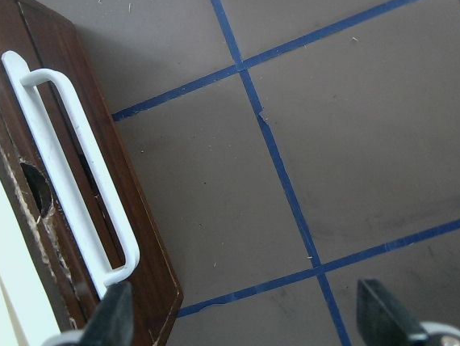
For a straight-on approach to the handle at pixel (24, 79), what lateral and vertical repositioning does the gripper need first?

Left 5.8 inches, up 3.9 inches

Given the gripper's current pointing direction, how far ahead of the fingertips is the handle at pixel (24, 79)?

4.5 inches

